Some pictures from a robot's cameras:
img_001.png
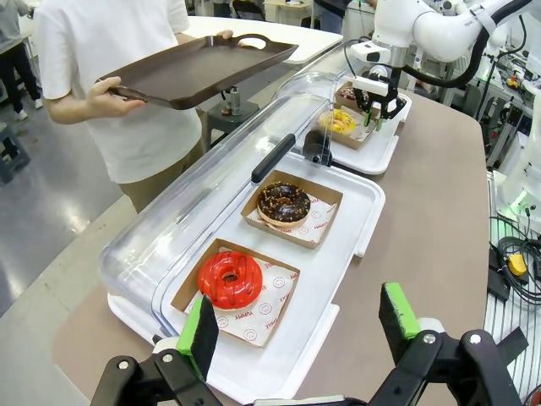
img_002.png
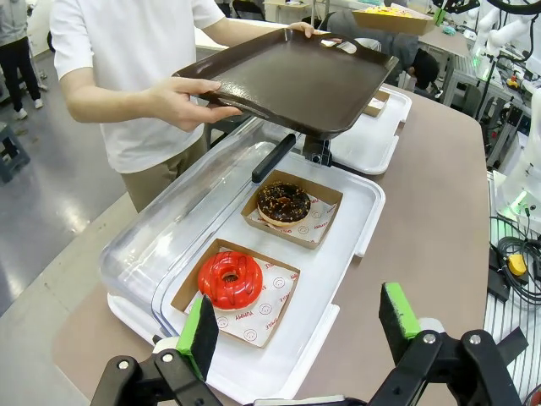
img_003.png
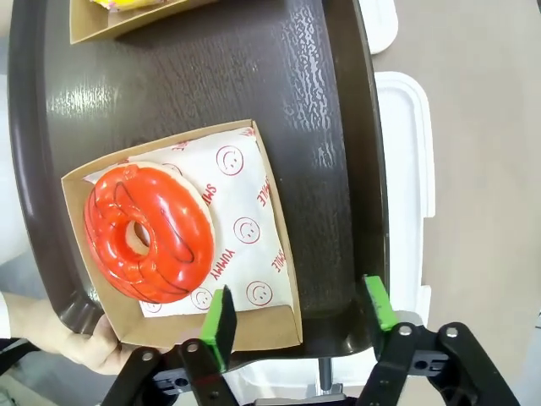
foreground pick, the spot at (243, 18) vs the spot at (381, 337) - The spot at (381, 337).
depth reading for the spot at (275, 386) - 46.9 cm.
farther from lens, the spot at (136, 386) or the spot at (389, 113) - The spot at (389, 113).
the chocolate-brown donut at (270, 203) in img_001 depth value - 51.8 cm.
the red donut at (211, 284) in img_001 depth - 40.7 cm.
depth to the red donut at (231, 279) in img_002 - 42.5 cm.
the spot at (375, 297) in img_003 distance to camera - 12.4 cm.
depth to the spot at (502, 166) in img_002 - 185.8 cm.
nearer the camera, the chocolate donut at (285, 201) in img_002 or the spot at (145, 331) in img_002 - The spot at (145, 331) in img_002.
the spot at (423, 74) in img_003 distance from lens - 33.1 cm.
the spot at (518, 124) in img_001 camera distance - 168.8 cm.
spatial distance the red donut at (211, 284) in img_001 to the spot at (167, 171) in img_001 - 55.5 cm.
